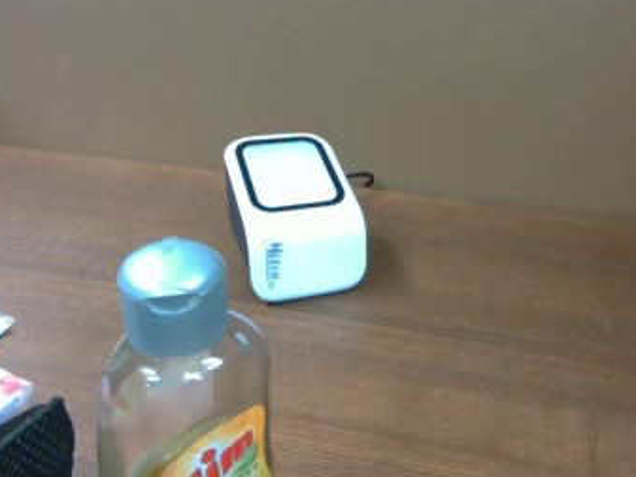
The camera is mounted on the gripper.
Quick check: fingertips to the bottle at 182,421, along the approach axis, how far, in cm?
7.2 cm
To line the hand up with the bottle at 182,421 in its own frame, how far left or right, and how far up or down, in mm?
57 mm left, 65 mm down
